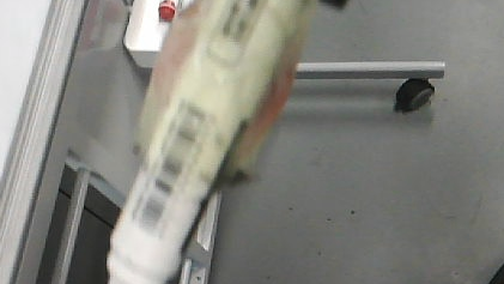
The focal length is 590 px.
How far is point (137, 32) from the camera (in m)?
0.481
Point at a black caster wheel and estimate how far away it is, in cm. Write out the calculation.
Pixel: (414, 91)
Opposite edges: (414, 79), (414, 110)
Apparent span = 110 - 79 = 31 px
Physical span ≈ 5.7 cm
Distance = focal length * physical span / apparent span = 590 * 5.7 / 31 = 108.5 cm
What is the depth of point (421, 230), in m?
1.026
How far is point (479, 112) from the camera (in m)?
1.068
